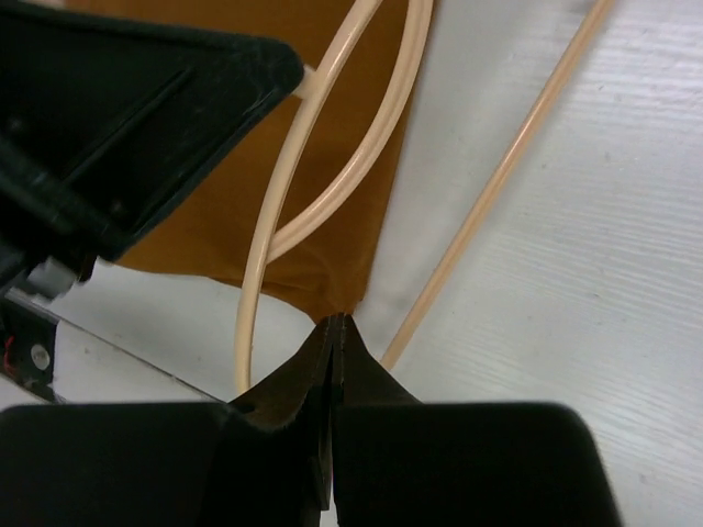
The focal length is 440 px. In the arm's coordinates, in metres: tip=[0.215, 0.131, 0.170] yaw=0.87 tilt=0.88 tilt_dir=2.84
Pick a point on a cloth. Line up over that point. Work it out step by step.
Cloth: at (203, 238)
Going straight down, the gripper lands at: (443, 277)
Gap right in the picture: about -0.175 m
Gap up in the picture: about 0.026 m
Picture right, in the arm's axes = (cos(yaw), sin(yaw)) = (cos(0.87), sin(0.87)) = (0.645, 0.764)
Picture up, in the arm's axes = (-sin(yaw), cos(yaw)) = (-0.764, 0.645)
Move = gap right * picture right + gap up * picture up = -0.175 * (0.645, 0.764) + 0.026 * (-0.764, 0.645) = (-0.133, -0.117) m
Goal = tip + move = (0.215, 0.131) + (-0.133, -0.117) = (0.082, 0.014) m
Distance to move = sqrt((-0.133)^2 + (-0.117)^2) = 0.177 m
Lined up already (within 0.02 m)? 0.177 >= 0.02, so no
